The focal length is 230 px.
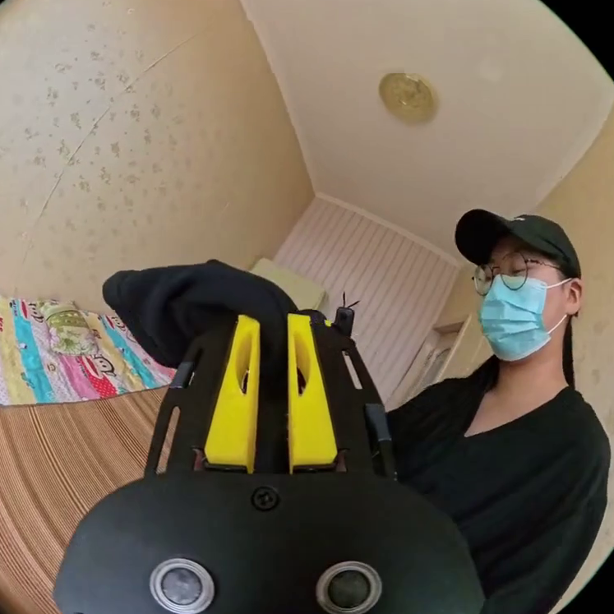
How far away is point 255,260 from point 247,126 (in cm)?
142.5

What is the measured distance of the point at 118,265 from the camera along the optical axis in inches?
46.31

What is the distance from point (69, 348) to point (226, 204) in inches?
60.53

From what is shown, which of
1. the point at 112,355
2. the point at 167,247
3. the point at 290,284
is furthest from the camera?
the point at 290,284

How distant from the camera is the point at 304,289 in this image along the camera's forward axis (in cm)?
242.3

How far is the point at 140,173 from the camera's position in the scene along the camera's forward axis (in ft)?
3.295

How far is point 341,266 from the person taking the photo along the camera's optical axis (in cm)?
270.5

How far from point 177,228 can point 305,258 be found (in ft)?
5.275

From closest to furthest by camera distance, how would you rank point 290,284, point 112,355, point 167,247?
point 112,355 < point 167,247 < point 290,284

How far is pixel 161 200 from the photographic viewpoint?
4.042 ft

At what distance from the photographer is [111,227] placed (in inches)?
39.87

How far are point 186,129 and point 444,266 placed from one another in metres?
2.810

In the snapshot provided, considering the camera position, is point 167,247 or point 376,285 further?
point 376,285

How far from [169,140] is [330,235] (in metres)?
2.039

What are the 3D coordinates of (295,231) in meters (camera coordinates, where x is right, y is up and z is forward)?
(-0.130, 0.950, 2.844)

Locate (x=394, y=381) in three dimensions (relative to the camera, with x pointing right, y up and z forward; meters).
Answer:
(1.024, -0.837, 2.497)

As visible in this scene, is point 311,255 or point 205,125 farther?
point 311,255

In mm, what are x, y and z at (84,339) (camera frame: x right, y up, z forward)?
(-1180, -159, 860)

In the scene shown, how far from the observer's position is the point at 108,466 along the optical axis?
0.469 metres

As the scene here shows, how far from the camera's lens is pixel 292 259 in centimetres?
282.2

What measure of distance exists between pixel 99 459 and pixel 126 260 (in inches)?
48.22

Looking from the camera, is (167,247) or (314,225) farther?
(314,225)

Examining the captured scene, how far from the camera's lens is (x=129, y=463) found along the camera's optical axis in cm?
54.7
